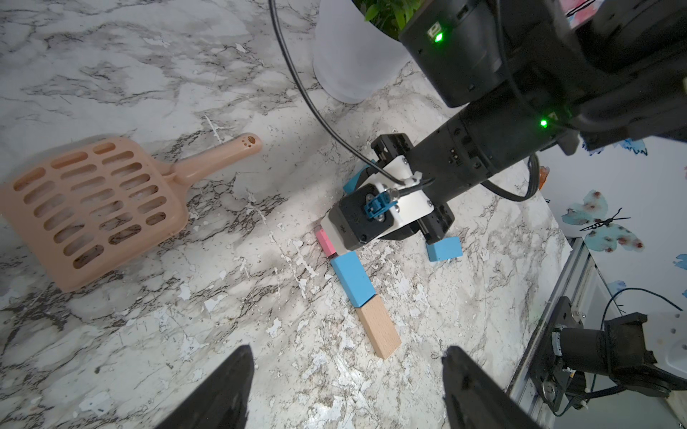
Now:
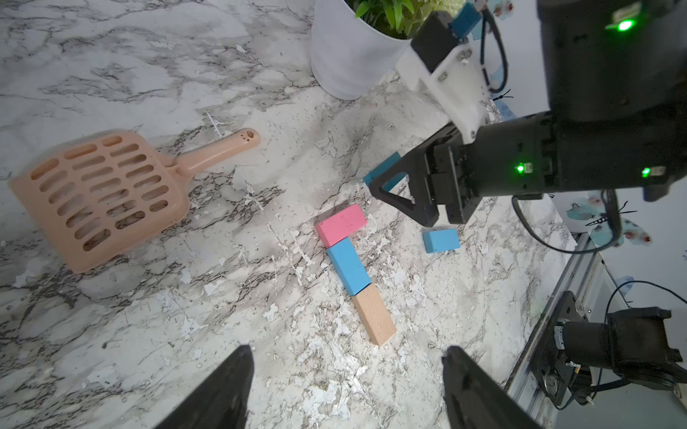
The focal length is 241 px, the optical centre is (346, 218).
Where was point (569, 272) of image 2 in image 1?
[565, 277]
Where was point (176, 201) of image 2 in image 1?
[174, 213]
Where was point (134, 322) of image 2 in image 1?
[129, 343]
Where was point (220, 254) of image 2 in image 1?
[220, 267]
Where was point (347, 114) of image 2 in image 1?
[350, 119]
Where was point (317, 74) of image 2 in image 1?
[320, 76]
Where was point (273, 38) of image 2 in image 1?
[274, 37]
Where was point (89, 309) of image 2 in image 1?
[81, 331]
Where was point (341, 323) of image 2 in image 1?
[346, 336]
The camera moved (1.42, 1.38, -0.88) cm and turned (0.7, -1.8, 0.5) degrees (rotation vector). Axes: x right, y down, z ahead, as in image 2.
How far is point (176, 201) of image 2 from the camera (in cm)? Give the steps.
In image 1: (174, 213)
Lens distortion: small
With the camera's turn undone = (174, 213) rotated by (-0.7, 1.8, -0.5) degrees = (185, 217)
Disparity in y = 217 - 201 = 16 px
Pixels from centre = 217 - 218 = -1 px
Depth = (focal length · move down - pixels from centre · move ahead) / disparity = (241 · 1.38 - (-1) · (-0.88)) / 16 = (332.58 - 0.88) / 16 = 331.7 / 16 = 20.7 cm
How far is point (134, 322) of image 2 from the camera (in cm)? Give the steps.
In image 1: (129, 343)
Lens distortion: small, but non-square pixels can throw off triangulation
Depth ≈ 19.9 cm
